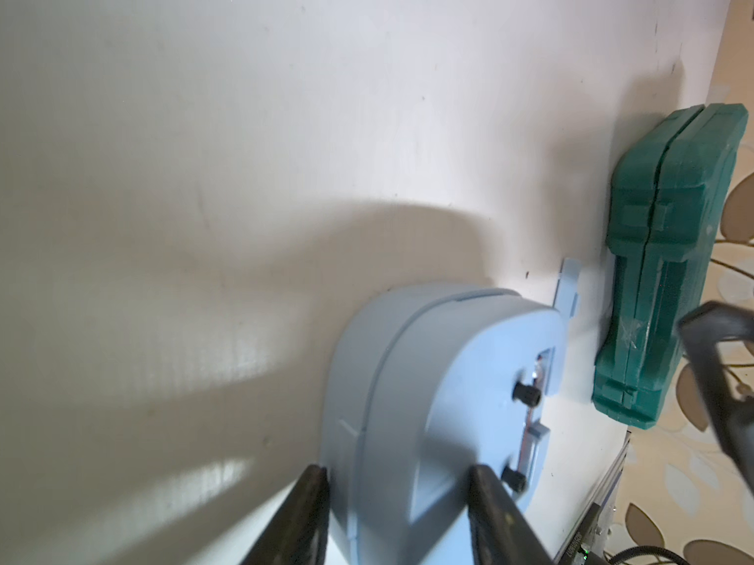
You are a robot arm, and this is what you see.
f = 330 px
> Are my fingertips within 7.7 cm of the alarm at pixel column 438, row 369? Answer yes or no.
Yes.
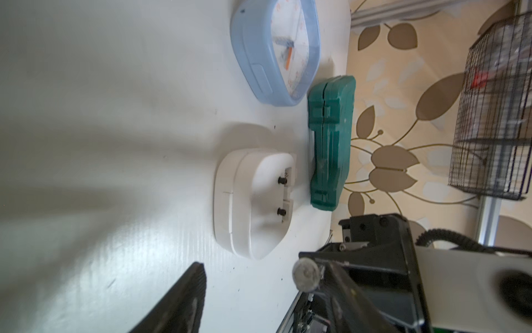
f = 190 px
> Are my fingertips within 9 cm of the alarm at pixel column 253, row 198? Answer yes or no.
Yes.
